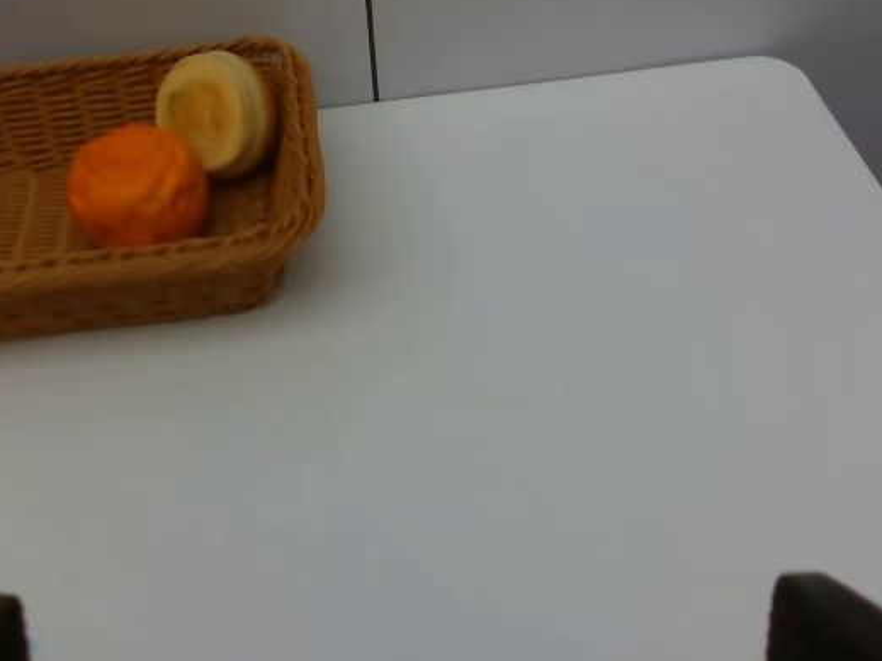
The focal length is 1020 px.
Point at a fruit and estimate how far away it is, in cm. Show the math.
Location: (136, 182)
Opposite edges: (67, 185), (208, 185)
Apparent size = 208 - 67 = 141 px
Real size ≈ 7.3 cm
Depth = focal length * real size / apparent size = 1020 * 7.3 / 141 = 52.8 cm
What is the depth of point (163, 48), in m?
0.636
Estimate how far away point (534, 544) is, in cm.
43.2
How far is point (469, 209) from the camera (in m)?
0.597
